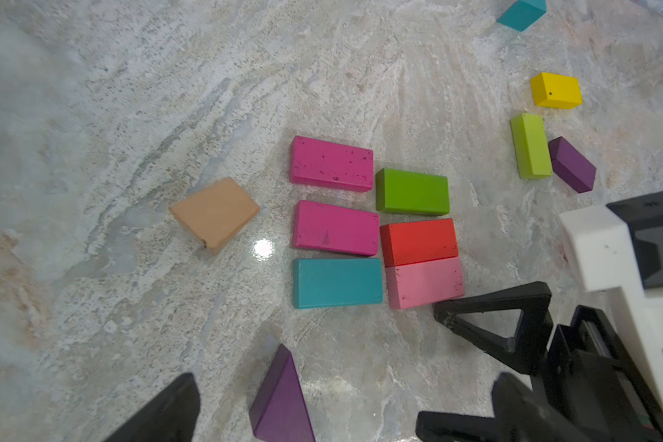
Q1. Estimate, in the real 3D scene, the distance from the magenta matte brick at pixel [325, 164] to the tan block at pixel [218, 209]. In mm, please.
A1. I'd say 77 mm.

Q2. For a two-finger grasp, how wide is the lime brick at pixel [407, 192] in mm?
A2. My estimate is 30 mm.

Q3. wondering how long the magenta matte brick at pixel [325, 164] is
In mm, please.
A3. That's around 61 mm.

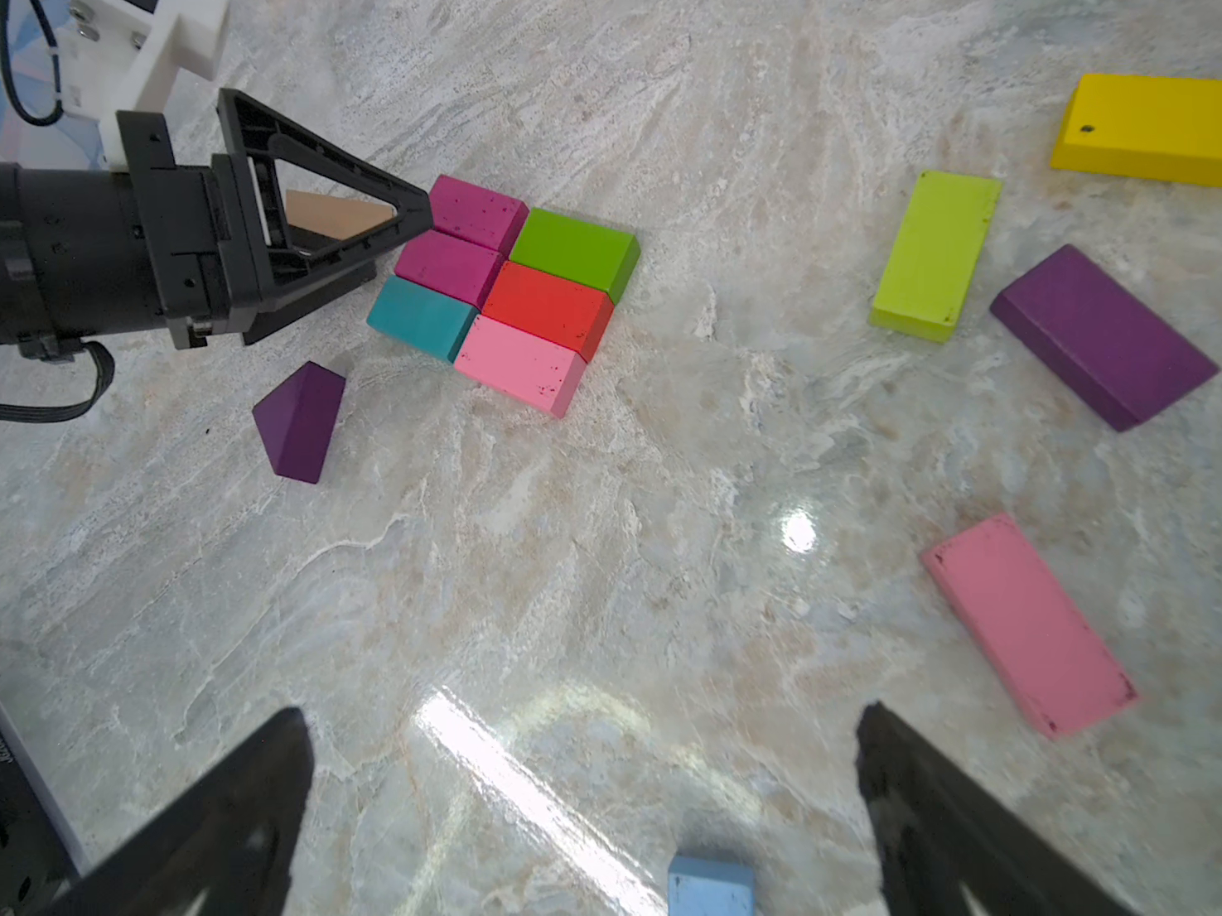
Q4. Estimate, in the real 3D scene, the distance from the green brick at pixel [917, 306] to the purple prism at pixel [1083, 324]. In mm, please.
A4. I'd say 52 mm.

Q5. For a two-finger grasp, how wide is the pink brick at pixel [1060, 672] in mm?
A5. My estimate is 31 mm.

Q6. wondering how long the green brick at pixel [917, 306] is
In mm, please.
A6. That's around 63 mm.

